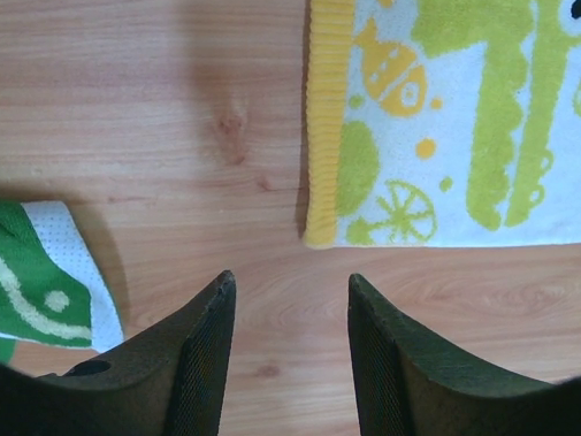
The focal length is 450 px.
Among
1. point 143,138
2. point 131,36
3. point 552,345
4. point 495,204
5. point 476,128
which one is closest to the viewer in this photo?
point 131,36

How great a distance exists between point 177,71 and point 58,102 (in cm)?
5.4

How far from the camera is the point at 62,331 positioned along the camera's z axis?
0.799 feet

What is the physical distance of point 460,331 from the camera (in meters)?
0.32

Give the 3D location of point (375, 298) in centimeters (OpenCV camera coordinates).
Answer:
(2.3, 2.1, 11.9)

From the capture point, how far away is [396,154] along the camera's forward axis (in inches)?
9.30

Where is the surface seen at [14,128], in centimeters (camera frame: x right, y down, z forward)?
(-12.4, -4.0, 20.0)

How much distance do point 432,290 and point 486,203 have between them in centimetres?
6.8

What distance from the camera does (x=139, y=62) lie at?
0.642ft

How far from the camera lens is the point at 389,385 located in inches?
3.21

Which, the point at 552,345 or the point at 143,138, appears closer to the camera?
the point at 143,138

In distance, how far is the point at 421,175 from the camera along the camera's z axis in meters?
0.24

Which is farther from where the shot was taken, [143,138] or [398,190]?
[398,190]

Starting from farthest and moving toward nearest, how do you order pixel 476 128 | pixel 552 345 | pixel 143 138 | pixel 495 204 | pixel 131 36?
pixel 552 345, pixel 495 204, pixel 476 128, pixel 143 138, pixel 131 36

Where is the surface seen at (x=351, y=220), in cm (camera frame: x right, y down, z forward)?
(3.4, 0.1, 25.2)

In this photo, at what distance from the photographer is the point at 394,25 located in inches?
8.05

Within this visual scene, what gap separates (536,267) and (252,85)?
22.5cm

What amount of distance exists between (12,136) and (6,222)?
3.9 cm

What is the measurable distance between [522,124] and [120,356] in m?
0.24

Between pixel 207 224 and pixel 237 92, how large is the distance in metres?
0.07

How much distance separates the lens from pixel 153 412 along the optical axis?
0.06m

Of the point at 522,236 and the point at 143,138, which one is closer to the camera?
the point at 143,138

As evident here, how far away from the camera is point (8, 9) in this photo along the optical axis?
17.8 centimetres
